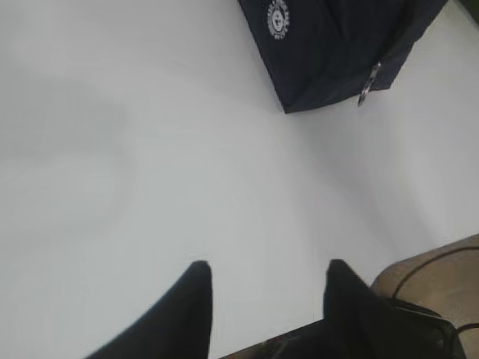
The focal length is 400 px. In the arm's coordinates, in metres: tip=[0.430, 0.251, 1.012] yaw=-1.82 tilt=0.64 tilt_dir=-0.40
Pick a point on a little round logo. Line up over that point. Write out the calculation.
Little round logo: pixel (282, 16)
Going straight down, the gripper lands at: (233, 291)
Gap right in the picture ≈ 0.034 m
Gap up in the picture ≈ 0.237 m
Picture right, in the arm's axes = (cos(yaw), sin(yaw)) = (cos(-1.82), sin(-1.82)) = (-0.247, -0.969)
Picture up, in the arm's axes = (-sin(yaw), cos(yaw)) = (0.969, -0.247)
Move = gap right × picture right + gap up × picture up = 0.034 × (-0.247, -0.969) + 0.237 × (0.969, -0.247) = (0.221, -0.091) m
Goal = tip + move = (0.430, 0.251) + (0.221, -0.091) = (0.651, 0.160) m
Distance to move = √(0.221² + (-0.091)²) = 0.239 m
Lined up before moving (within 0.02 m)? 0.239 ≥ 0.02, so no
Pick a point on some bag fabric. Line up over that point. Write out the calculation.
Bag fabric: pixel (320, 47)
Going straight down, the gripper lands at: (233, 291)
Gap right in the picture ≈ 0.061 m
Gap up in the picture ≈ 0.191 m
Picture right, in the arm's axes = (cos(yaw), sin(yaw)) = (cos(-1.82), sin(-1.82)) = (-0.247, -0.969)
Picture up, in the arm's axes = (-sin(yaw), cos(yaw)) = (0.969, -0.247)
Move = gap right × picture right + gap up × picture up = 0.061 × (-0.247, -0.969) + 0.191 × (0.969, -0.247) = (0.170, -0.106) m
Goal = tip + move = (0.430, 0.251) + (0.170, -0.106) = (0.600, 0.145) m
Distance to move = √(0.170² + (-0.106)²) = 0.200 m
Lined up before moving (within 0.02 m)? 0.200 ≥ 0.02, so no
